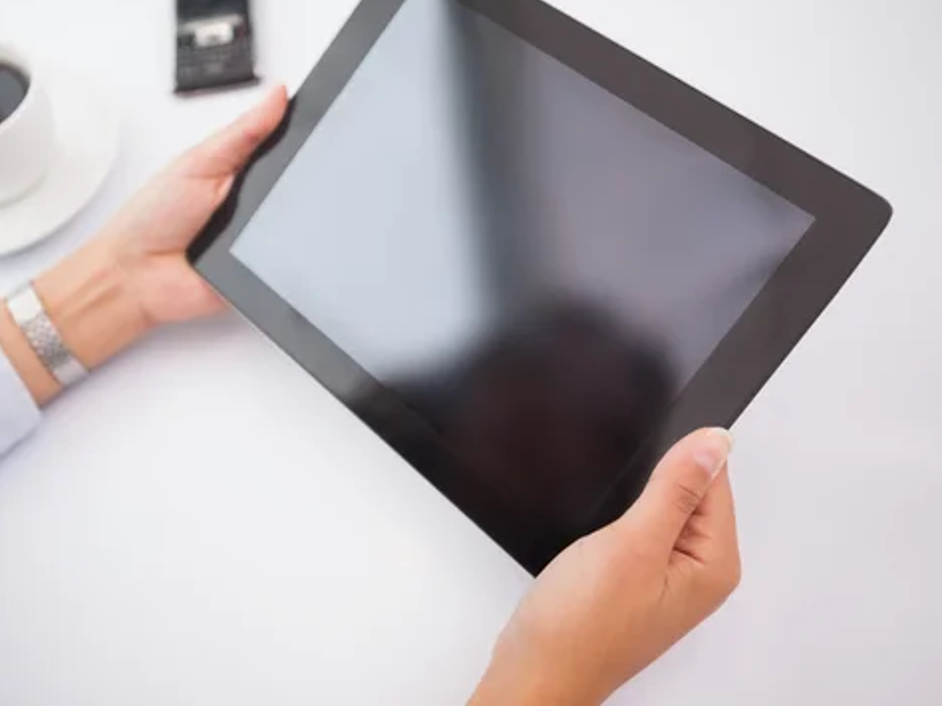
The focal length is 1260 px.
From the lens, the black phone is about 79.8 cm away.
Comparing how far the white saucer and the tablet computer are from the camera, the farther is the white saucer.
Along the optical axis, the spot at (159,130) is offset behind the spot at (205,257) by 12.3 cm.
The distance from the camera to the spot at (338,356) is 62.5 cm.
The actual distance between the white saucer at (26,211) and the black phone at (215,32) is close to 16.6 cm.
